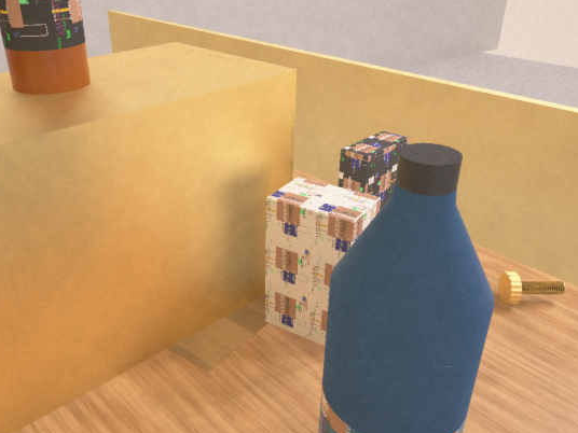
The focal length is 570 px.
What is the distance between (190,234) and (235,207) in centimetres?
6.3

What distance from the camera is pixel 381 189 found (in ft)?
2.341

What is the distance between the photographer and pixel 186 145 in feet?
1.765

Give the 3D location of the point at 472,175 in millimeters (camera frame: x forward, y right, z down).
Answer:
(976, 301, -68)

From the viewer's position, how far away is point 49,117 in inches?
18.25

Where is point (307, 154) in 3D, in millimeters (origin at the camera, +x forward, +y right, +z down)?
(1246, 40, -133)

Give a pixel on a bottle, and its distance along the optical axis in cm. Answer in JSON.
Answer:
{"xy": [403, 336], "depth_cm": 28.8}

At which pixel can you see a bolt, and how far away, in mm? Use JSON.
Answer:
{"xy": [515, 288], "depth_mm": 693}

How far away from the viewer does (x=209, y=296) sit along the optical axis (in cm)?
63.6

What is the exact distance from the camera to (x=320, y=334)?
624 mm

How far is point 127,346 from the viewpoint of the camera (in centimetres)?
57.0

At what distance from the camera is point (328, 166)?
1212 millimetres

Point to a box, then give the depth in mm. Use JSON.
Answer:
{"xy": [308, 250], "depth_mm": 587}

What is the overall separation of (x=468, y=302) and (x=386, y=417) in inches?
3.11

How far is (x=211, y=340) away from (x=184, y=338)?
0.101 feet

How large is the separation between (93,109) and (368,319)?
31.9 cm

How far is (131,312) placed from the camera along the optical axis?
0.558m
